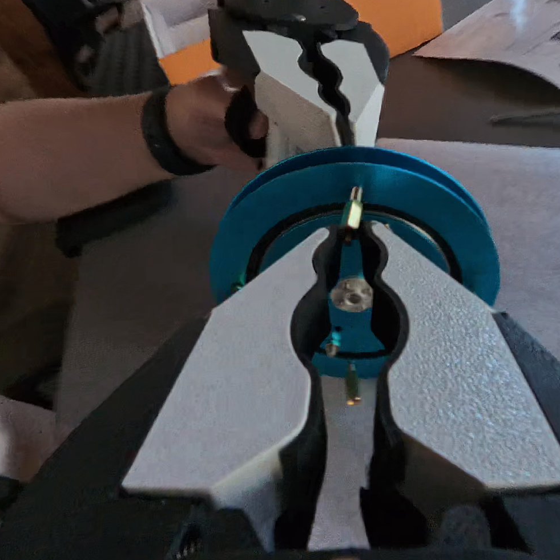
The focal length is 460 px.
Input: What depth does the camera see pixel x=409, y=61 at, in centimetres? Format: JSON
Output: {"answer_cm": 46.3}
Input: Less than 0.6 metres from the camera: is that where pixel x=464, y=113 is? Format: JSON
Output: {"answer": true}
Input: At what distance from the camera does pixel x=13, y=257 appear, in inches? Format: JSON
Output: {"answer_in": 78.9}
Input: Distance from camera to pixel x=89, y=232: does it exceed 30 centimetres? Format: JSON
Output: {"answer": true}
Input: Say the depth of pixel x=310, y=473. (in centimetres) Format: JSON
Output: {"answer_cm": 7.9}
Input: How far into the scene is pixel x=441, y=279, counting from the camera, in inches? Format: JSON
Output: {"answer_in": 4.0}
